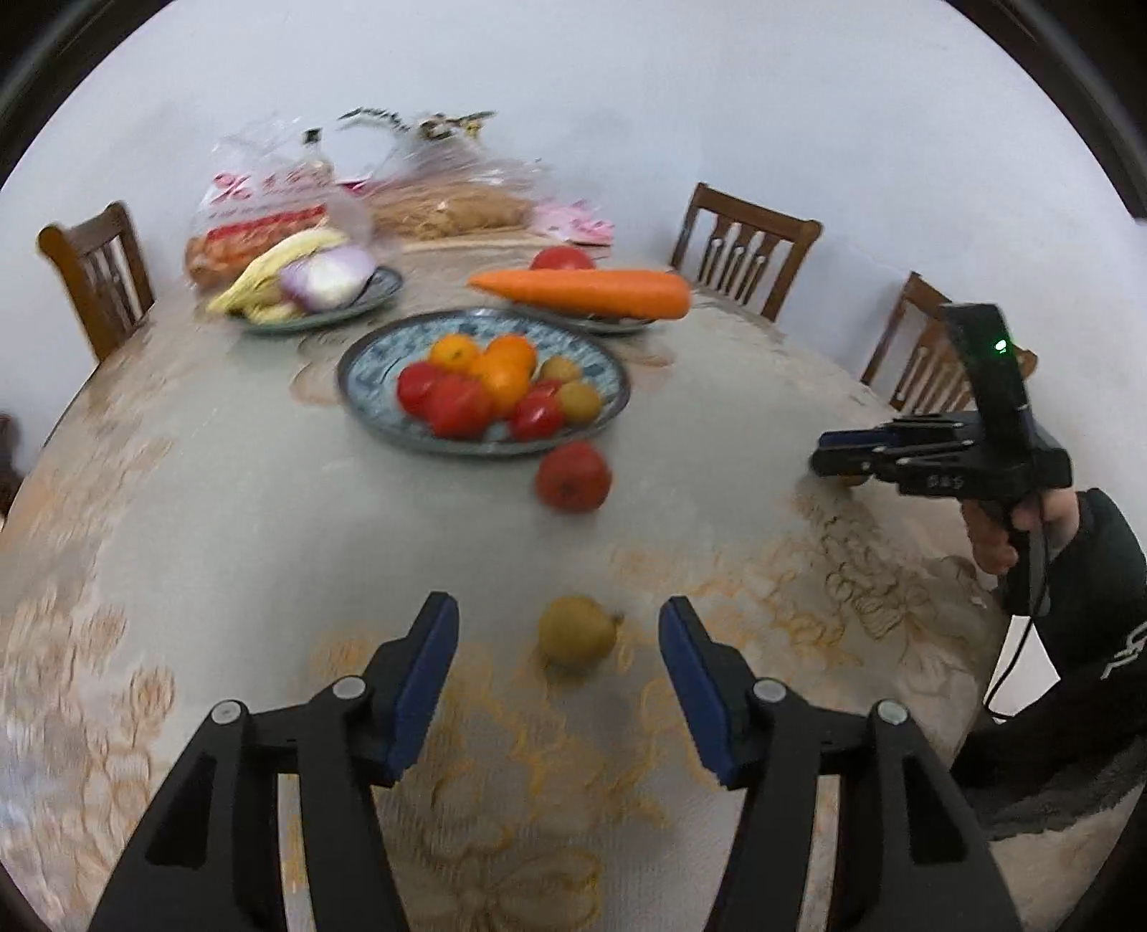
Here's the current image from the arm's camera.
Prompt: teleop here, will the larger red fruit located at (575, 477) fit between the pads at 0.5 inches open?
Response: no

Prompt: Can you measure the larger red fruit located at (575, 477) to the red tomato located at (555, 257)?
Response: approximately 11.0 inches

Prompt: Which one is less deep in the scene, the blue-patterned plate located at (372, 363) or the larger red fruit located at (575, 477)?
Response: the larger red fruit

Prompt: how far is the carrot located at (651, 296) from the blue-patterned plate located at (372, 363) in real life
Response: approximately 8.8 inches

